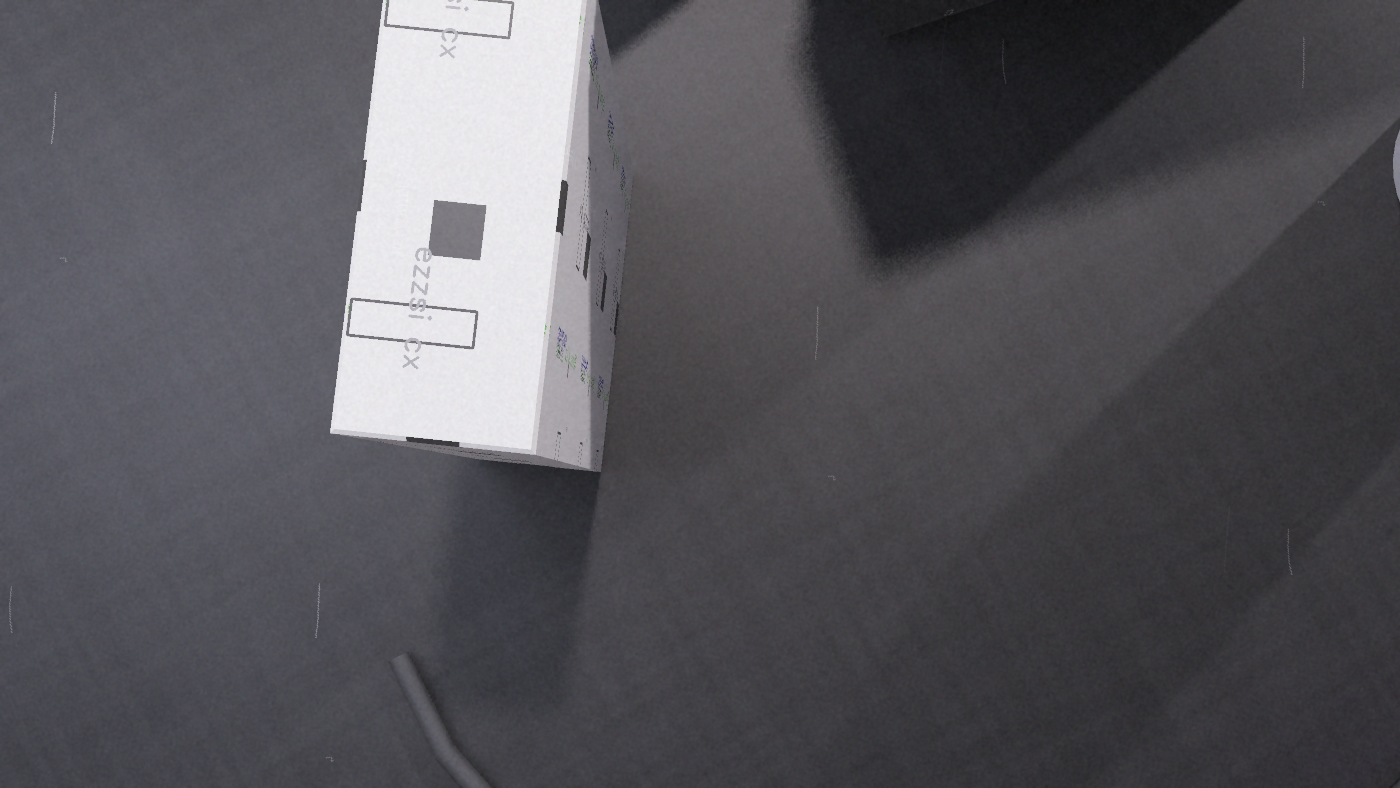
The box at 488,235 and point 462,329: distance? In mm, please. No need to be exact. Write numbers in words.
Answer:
Seventeen millimetres
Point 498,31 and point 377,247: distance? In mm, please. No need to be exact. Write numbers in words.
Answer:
Forty-three millimetres
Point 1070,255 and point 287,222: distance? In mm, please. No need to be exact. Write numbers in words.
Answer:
Two hundred twenty-five millimetres
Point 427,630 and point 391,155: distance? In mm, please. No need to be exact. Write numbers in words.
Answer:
One hundred ninety-seven millimetres
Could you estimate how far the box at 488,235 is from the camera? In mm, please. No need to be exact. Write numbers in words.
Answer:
Two hundred fifty-nine millimetres
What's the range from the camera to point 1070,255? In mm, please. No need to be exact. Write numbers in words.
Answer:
Four hundred thirty millimetres
